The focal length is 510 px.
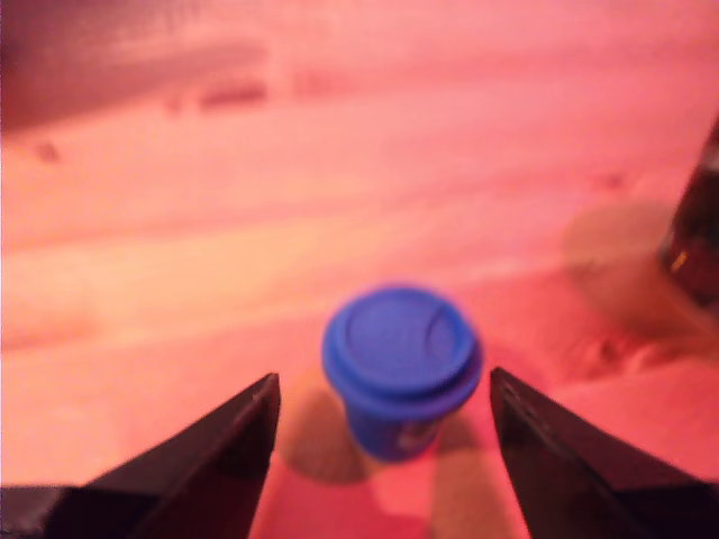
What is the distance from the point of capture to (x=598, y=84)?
0.287 m

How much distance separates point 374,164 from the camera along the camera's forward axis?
229mm

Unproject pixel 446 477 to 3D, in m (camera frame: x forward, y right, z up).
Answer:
(0.131, 0.023, -0.053)

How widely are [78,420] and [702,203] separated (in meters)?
0.196

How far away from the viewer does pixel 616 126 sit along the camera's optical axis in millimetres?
256

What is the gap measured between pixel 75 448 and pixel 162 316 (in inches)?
1.82

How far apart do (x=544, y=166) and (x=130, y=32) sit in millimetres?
266

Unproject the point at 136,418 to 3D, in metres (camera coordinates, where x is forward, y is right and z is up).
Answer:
(0.141, -0.061, -0.041)

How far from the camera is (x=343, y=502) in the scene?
12.7 centimetres

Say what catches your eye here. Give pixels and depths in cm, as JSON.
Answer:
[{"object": "small blue plastic coffee capsule", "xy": [401, 367], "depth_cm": 10.4}]

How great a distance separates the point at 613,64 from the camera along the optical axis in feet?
1.004

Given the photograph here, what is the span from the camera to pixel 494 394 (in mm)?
126

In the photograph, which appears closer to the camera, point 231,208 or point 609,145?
point 231,208

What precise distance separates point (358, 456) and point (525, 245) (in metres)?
0.104

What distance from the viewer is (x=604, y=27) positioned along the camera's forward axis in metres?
0.346

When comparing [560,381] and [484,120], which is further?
[484,120]

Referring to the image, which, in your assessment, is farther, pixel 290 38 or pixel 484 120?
pixel 290 38

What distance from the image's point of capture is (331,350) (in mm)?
110
